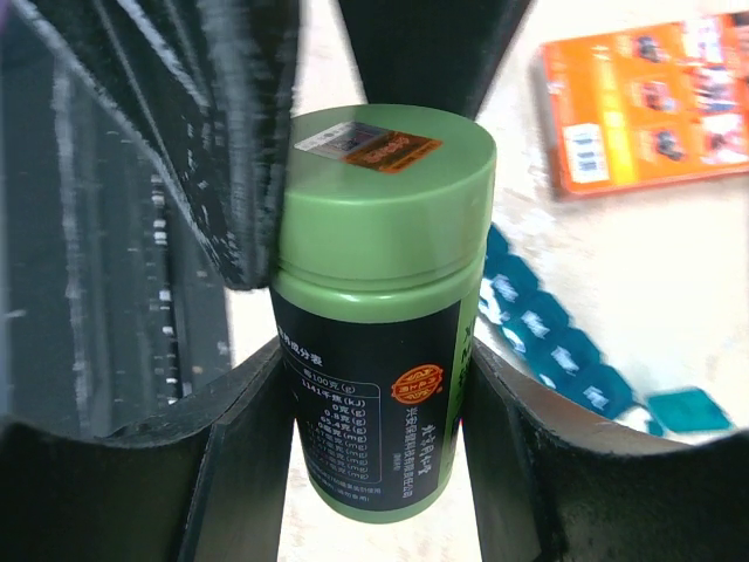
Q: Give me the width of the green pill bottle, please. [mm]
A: 43
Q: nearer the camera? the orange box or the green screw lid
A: green screw lid
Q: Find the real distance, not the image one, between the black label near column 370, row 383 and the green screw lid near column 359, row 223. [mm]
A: 38
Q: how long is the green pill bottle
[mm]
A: 113
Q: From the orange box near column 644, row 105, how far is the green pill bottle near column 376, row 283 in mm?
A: 281
